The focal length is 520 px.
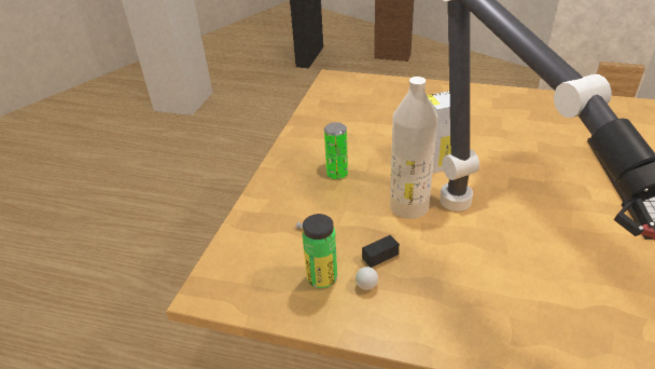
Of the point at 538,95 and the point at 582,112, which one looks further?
the point at 538,95

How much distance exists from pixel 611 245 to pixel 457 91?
0.444m

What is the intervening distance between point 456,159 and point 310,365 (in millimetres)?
1106

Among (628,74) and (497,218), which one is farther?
(628,74)

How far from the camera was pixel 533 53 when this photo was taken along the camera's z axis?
0.817 metres

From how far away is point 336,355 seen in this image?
90.8 cm

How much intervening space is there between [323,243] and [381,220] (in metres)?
0.255

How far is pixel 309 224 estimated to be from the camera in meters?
0.928

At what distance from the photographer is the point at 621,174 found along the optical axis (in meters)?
0.699

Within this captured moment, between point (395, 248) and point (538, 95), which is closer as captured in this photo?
point (395, 248)

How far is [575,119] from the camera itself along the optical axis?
1.423 meters

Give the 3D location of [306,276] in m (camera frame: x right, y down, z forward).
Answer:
(-0.041, 0.178, 1.009)

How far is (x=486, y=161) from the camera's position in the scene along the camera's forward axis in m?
1.292

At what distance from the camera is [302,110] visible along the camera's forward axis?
152.6cm

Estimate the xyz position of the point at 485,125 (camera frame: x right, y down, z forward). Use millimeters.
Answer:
(430, -160, 1418)

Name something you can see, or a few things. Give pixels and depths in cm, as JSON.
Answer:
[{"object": "block", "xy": [380, 250], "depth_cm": 102.5}, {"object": "bottle", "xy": [413, 152], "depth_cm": 103.2}, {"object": "can", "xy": [336, 150], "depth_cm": 120.3}, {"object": "ball", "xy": [366, 278], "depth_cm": 96.4}]

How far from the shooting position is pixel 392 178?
1109 millimetres

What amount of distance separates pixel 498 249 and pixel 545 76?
39.1cm
